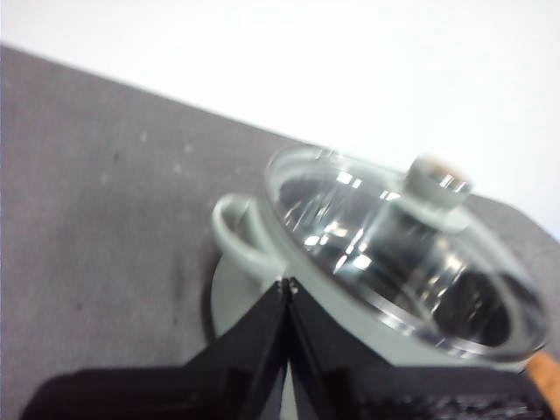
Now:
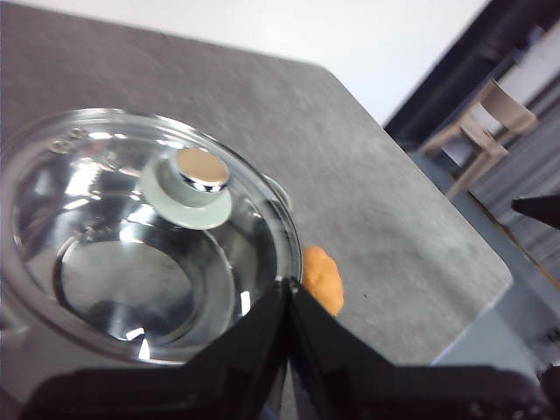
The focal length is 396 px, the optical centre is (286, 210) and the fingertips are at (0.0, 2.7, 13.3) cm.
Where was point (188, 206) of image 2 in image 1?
[431, 203]
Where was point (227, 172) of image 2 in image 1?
[468, 180]
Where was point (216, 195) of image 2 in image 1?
[459, 198]
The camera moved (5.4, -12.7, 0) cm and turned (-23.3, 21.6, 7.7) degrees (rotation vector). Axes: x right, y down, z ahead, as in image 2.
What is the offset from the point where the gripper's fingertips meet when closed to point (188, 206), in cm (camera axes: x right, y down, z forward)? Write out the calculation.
In image 1: (431, 203)
Lens distortion: small
Without the rotation = (431, 203) rotated by (23.3, -21.6, -7.7) degrees = (267, 25)
Parallax in y = 25 − 206 = -181 px
Pixels from centre = 25 − 210 = -185 px
Depth = (focal length × move down − pixels from centre × move ahead) / parallax = (396 × (-12.7) − (-185) × 0) / (-181) = (-5029.2 − 0) / (-181) = -5029.2 / (-181) = 27.8 cm
Right of the camera = (x − centre x) × depth / focal length = (188 − 286) × 27.8 / 396 = -6.9 cm
Down from the camera = (y − centre y) × depth / focal length = (206 − 210) × 27.8 / 396 = -0.3 cm
Offset = (right, down, depth) − fingertips = (-6.9, -0.3, 27.8) − (0.0, 2.7, 13.3) = (-6.9, -3.0, 14.5) cm
If I closed now, would that point be between the fingertips? no
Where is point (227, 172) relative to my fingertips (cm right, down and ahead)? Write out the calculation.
In image 1: (468, 180)
Lens distortion: small
Without the rotation = (468, 180) rotated by (23.3, -21.6, -7.7) degrees = (301, -3)
Parallax in y = -3 − 172 = -175 px
Pixels from centre = -3 − 210 = -213 px
Depth = (focal length × move down − pixels from centre × move ahead) / parallax = (396 × (-12.7) − (-213) × 0) / (-175) = (-5029.2 − 0) / (-175) = -5029.2 / (-175) = 28.7 cm
Right of the camera = (x − centre x) × depth / focal length = (227 − 286) × 28.7 / 396 = -4.3 cm
Down from the camera = (y − centre y) × depth / focal length = (172 − 210) × 28.7 / 396 = -2.8 cm
Offset = (right, down, depth) − fingertips = (-4.3, -2.8, 28.7) − (0.0, 2.7, 13.3) = (-4.3, -5.5, 15.4) cm
If I closed now, would that point be between the fingertips? no
